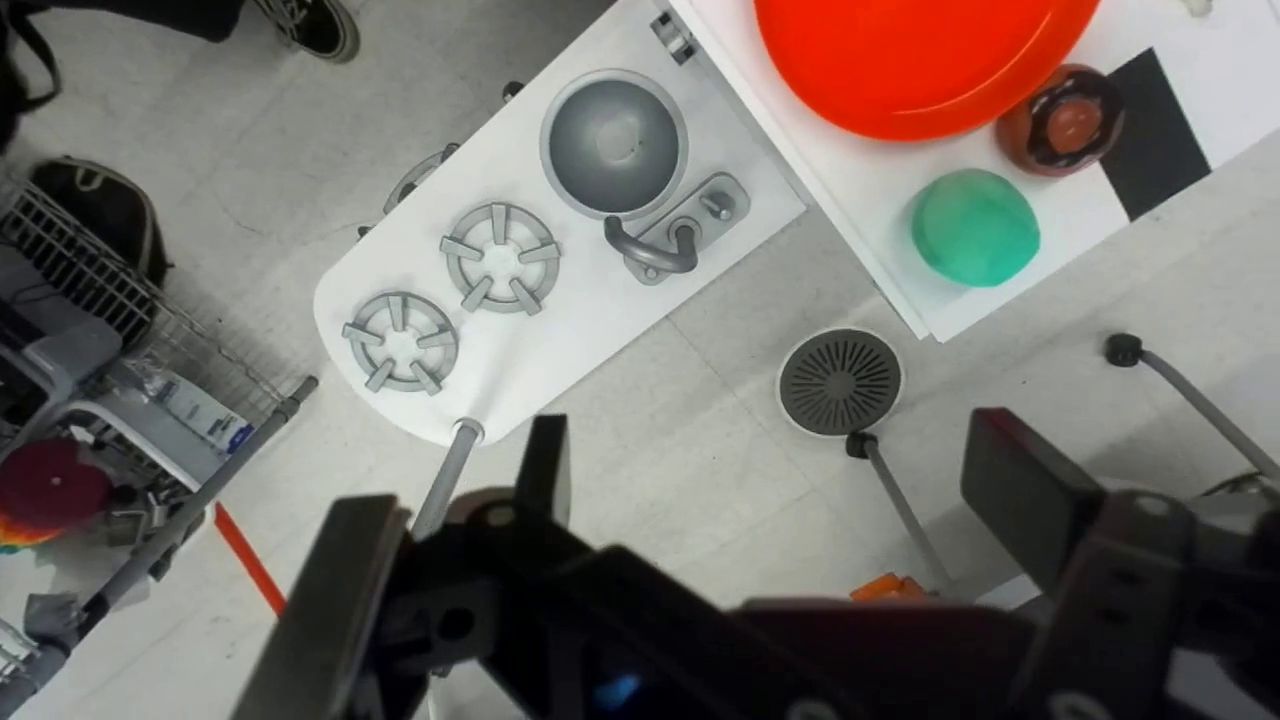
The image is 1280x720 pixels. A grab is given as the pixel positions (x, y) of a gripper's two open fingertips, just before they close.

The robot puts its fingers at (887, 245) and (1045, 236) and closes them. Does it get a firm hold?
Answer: Yes

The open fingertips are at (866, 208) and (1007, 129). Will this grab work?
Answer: No

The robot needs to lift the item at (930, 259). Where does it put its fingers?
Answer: [[917, 280], [1019, 164]]

